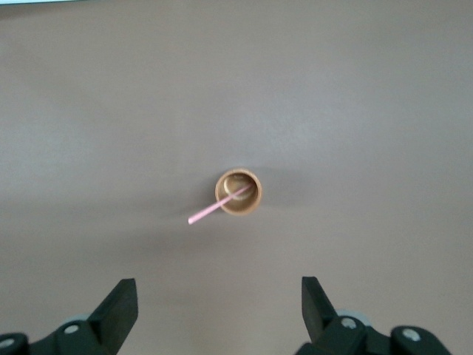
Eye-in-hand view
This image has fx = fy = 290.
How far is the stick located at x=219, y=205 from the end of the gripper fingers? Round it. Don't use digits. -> Thirty-four centimetres
